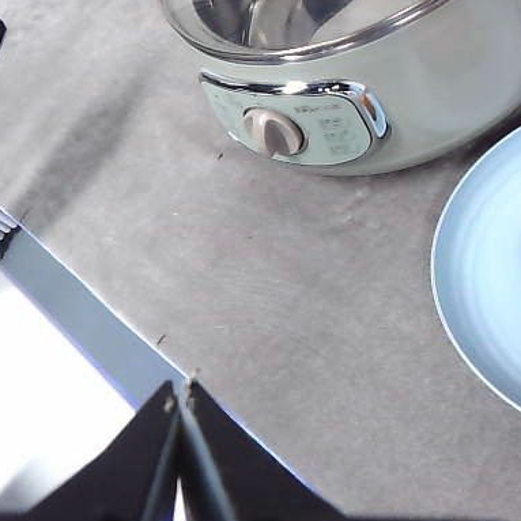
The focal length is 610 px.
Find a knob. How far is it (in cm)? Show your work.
Position in the image: (274, 131)
Edge pixels: (248, 131), (301, 131)
Size in the image = 301 − 248 = 53 px
Actual size ≈ 3.4 cm
Depth = focal length × actual size / size in the image = 610 × 3.4 / 53 = 39.1 cm
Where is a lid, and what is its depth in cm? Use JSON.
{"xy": [244, 7], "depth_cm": 45.1}
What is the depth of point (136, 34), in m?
0.619
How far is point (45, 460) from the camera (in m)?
0.471
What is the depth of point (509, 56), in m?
0.327
